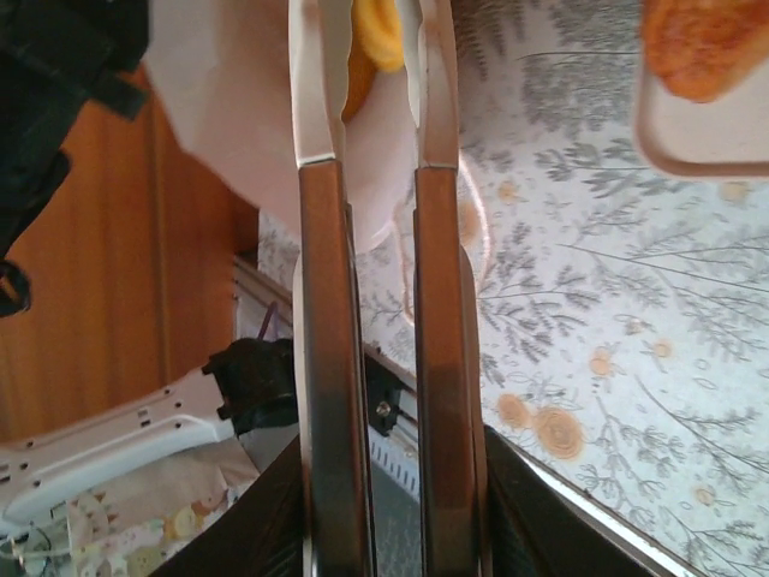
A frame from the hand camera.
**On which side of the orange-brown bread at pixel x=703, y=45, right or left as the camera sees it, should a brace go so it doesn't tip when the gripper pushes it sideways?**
right

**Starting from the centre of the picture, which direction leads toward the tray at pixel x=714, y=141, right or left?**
right

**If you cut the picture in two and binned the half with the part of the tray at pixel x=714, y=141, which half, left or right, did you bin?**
right

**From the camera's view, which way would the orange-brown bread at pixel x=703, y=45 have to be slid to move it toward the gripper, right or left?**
left

